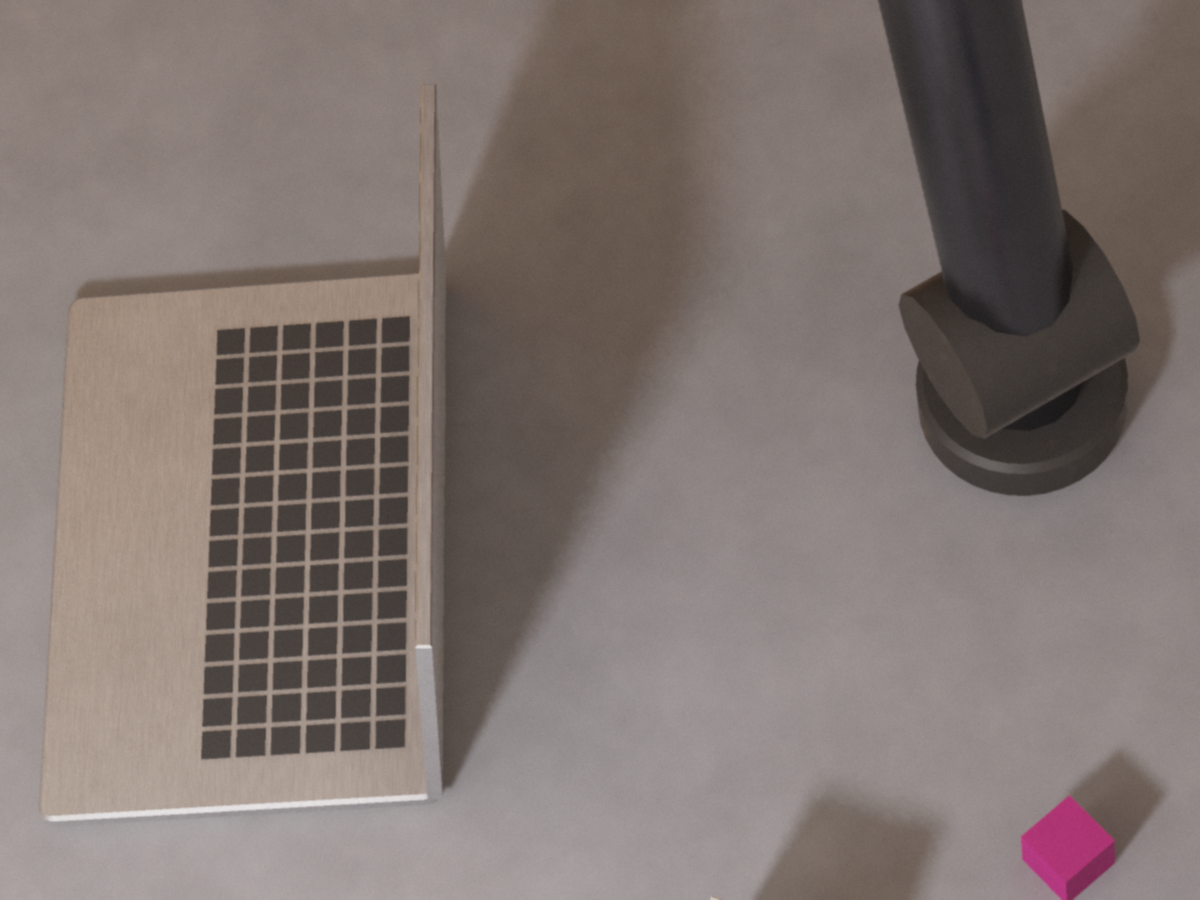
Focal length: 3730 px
The camera is separated from the block seen at (x=1068, y=849) by 1.90 m.
The distance between the lens and the laptop seen at (x=252, y=546) is 2.06 m.
The distance from the camera to point (x=53, y=767) is 2.02 m.
Along the camera's viewing axis, point (x=375, y=636) is 2.03 m out.
Point (x=1164, y=91) appears at a camera distance of 2.13 m.
The distance separating the laptop seen at (x=252, y=546) and point (x=653, y=716) is roughly 0.25 m.
Looking through the camera, point (x=361, y=634) is about 2.03 m away.
